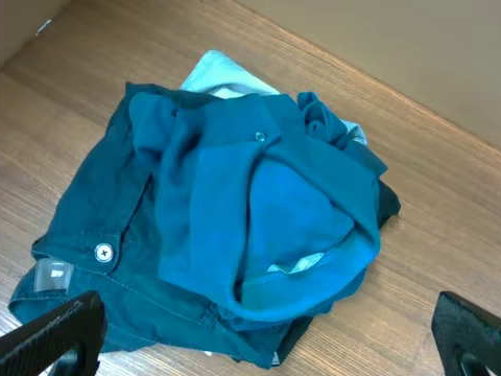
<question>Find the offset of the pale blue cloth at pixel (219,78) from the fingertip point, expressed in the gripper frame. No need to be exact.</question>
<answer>Left by 6 cm; up by 1 cm; forward by 35 cm</answer>
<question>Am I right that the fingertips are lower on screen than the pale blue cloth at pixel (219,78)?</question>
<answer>Yes</answer>
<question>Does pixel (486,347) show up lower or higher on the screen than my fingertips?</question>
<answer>Lower</answer>
